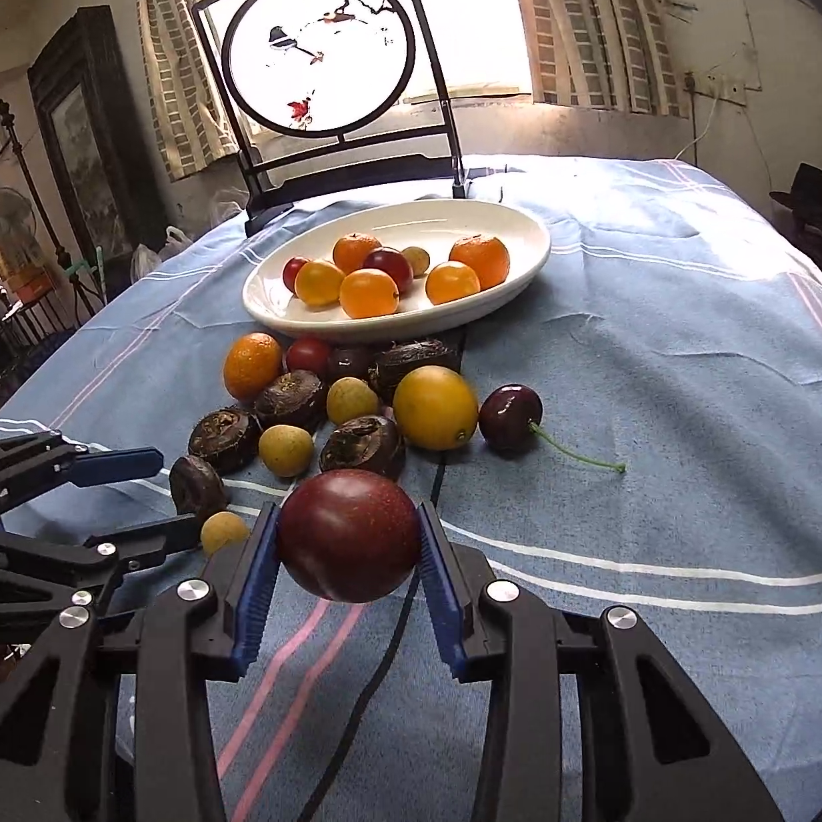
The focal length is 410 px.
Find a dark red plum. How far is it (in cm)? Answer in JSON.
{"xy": [348, 537], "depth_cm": 10.2}
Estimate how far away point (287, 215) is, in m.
0.63
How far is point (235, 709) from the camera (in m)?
0.11
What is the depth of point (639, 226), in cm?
32.9
